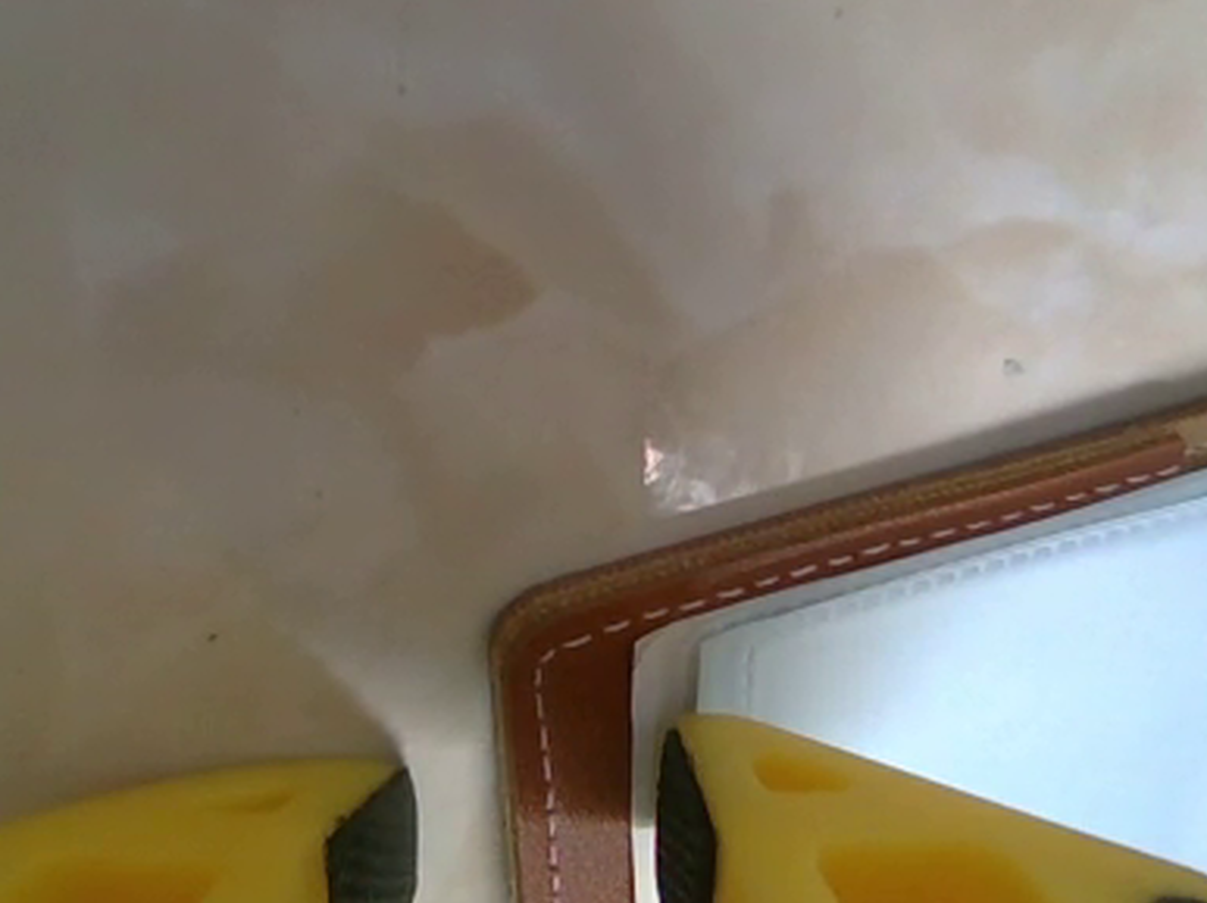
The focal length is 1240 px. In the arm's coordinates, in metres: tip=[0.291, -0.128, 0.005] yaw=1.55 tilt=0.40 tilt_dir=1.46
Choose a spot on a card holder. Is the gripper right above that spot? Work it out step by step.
Card holder: at (999, 635)
Where the gripper would land: (518, 768)
Offset right in the picture ≈ 0.042 m
Offset up in the picture ≈ 0.003 m
Picture right, in the arm's axes = (cos(yaw), sin(yaw)) = (cos(1.55), sin(1.55)) = (0.021, 1.000)
Picture up, in the arm's axes = (-sin(yaw), cos(yaw)) = (-1.000, 0.021)
Move = offset right × picture right + offset up × picture up = 0.042 × (0.021, 1.000) + 0.003 × (-1.000, 0.021) = (-0.002, 0.042) m
Target = tip + move = (0.291, -0.128) + (-0.002, 0.042) = (0.289, -0.086) m
Distance to move = √((-0.002)² + 0.042²) = 0.042 m
Lined up (within 0.02 m)? 0.042 ≥ 0.02, so no
